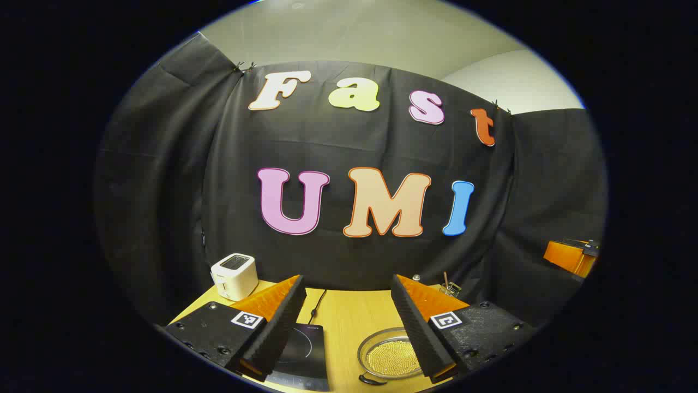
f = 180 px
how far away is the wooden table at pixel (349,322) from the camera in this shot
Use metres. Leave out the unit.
0.502
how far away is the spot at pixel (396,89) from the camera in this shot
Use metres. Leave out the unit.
0.690
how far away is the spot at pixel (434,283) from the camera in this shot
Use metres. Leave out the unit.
0.708
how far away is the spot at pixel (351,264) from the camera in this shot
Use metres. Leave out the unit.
0.698
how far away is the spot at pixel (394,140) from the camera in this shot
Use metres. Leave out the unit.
0.693
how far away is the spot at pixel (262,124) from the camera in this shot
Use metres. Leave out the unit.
0.667
